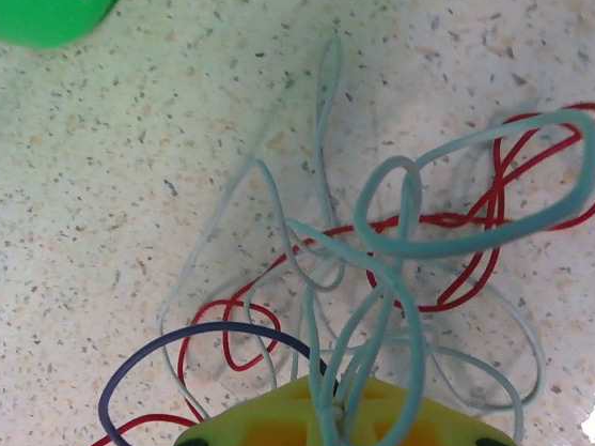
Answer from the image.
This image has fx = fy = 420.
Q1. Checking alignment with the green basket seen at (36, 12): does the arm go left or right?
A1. left

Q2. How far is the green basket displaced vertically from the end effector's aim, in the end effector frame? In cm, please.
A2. up 7.9

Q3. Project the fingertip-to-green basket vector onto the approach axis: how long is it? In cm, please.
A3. 9.1

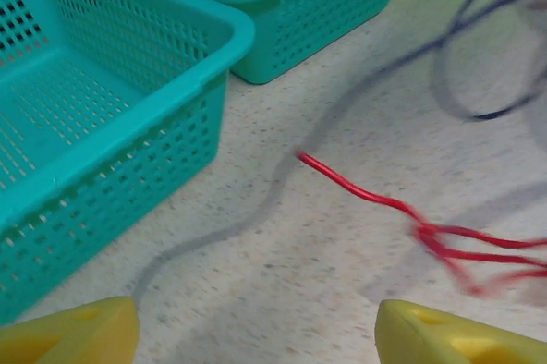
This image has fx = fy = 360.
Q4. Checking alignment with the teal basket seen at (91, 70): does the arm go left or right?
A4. left

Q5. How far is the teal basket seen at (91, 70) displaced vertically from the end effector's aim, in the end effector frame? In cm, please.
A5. up 0.9

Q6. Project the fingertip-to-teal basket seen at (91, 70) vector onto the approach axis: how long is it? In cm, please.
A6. 32.8

